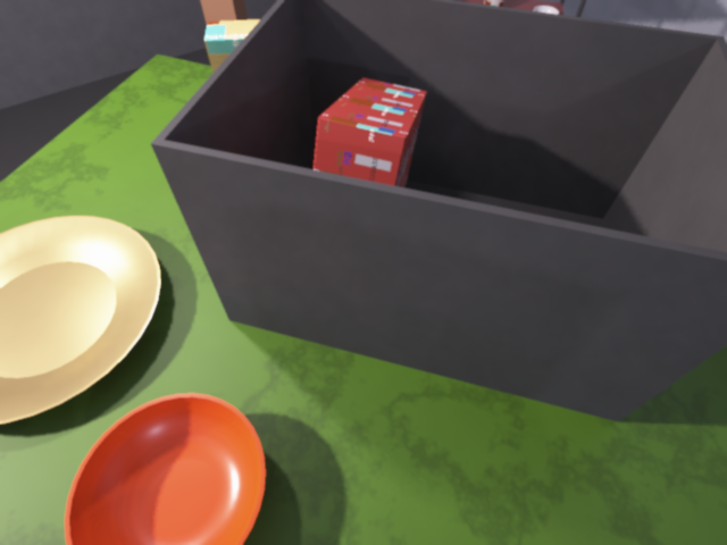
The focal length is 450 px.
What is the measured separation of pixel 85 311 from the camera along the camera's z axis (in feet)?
1.52

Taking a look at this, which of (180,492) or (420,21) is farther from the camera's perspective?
(420,21)

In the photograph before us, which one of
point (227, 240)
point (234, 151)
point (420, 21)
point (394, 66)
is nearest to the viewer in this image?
point (227, 240)

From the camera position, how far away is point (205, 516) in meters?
0.35

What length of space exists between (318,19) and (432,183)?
0.755 feet

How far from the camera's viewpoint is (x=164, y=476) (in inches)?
14.61

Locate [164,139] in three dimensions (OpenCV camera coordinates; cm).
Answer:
(-12.7, -8.5, 29.0)

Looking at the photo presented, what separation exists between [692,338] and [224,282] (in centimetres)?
35.5

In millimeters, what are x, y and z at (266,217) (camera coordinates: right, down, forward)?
(-67, -38, 313)

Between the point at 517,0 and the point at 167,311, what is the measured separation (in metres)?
1.83

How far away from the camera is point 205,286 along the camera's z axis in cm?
48.8

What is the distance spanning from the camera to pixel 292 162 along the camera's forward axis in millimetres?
521

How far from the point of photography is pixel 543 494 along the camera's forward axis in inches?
14.57

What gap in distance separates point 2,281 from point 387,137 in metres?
0.45

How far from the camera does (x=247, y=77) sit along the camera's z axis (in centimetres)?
37.5

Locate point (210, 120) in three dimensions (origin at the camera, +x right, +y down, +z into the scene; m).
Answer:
(-0.114, -0.113, 0.337)

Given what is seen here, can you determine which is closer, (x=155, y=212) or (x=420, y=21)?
(x=420, y=21)

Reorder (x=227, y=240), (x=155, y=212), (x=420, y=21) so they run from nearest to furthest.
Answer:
(x=227, y=240), (x=420, y=21), (x=155, y=212)

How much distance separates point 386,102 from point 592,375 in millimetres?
274

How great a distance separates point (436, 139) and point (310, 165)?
16.5 cm

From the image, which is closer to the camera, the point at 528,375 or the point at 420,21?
the point at 528,375

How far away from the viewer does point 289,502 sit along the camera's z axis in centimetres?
36.4

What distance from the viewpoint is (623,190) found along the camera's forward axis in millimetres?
507
